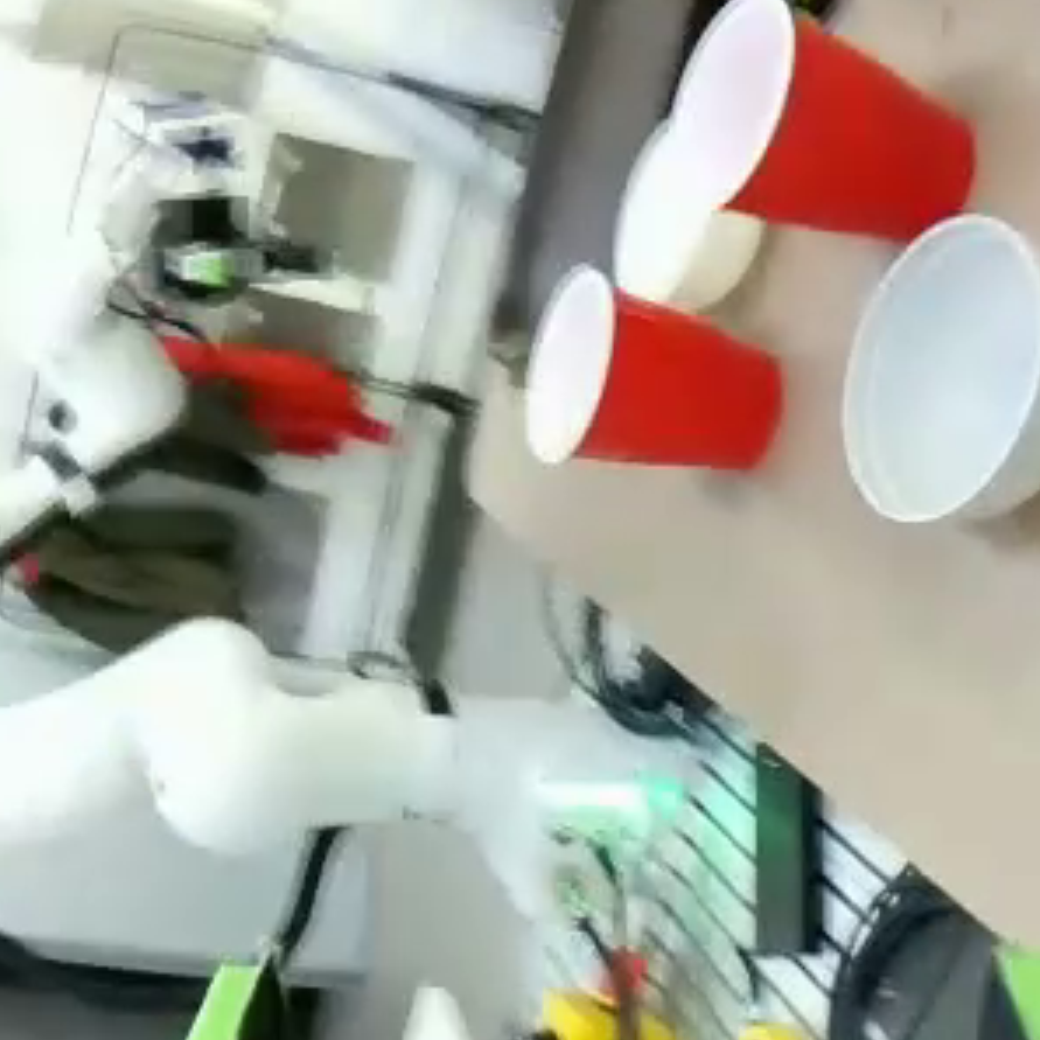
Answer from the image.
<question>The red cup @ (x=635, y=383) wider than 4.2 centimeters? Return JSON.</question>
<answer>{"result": true}</answer>
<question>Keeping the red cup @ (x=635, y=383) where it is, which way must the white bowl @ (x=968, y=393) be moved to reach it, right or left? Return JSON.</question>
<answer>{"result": "left"}</answer>
